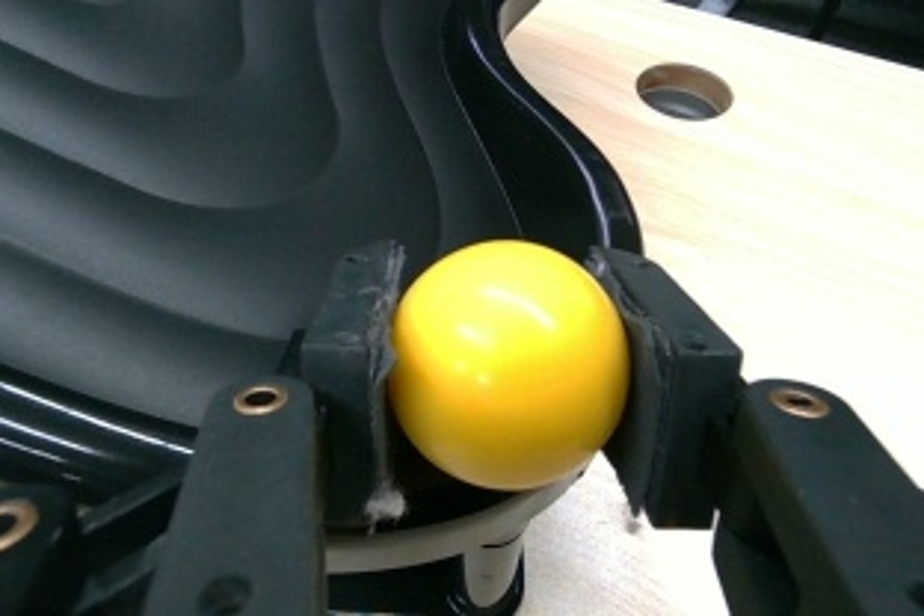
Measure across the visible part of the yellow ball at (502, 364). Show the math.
Physical size ≈ 3.0 cm
Opposite edges: (397, 354), (627, 376)
Apparent size = √((627 − 397)² + (376 − 354)²) = 231 px
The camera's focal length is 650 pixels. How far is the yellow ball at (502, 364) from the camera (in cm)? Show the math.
Distance = focal length × physical size ÷ apparent size = 650 × 3.0 ÷ 231 = 8.4 cm
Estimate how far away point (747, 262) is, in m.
0.264
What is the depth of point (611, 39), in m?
0.371
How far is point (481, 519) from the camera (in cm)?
8.9
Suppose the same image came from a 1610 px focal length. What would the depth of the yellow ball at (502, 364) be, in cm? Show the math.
Distance = focal length × physical size ÷ apparent size = 1610 × 3.0 ÷ 231 = 20.9 cm
